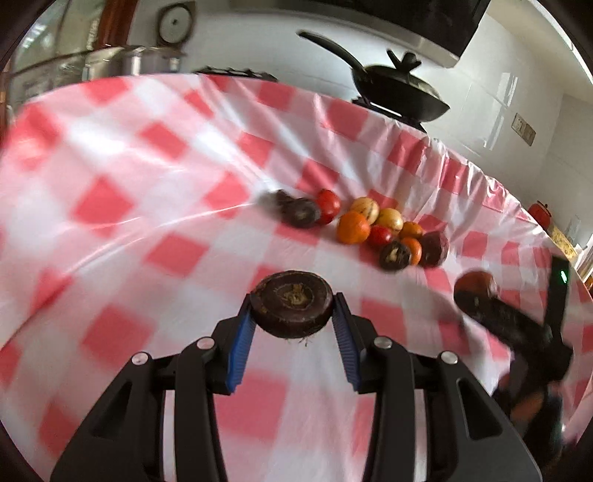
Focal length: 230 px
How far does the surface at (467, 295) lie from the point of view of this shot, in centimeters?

It's roughly 21.0 centimeters from the lens.

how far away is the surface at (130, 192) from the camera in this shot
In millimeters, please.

Around 177 millimeters.

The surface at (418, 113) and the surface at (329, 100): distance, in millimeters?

344 millimeters

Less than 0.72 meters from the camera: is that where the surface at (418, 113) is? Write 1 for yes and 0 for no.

1

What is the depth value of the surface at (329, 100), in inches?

The depth is 11.0 inches.

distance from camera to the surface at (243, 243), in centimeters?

About 25.1 centimeters from the camera.

